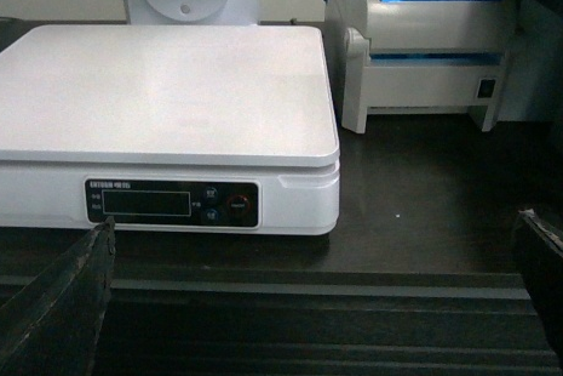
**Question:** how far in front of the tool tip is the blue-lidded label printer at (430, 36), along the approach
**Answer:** Roughly 0.394 metres

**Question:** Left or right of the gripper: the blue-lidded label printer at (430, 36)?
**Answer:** Right

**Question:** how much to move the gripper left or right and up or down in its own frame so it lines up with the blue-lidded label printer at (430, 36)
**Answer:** 0.149 metres to the right, then 0.096 metres down

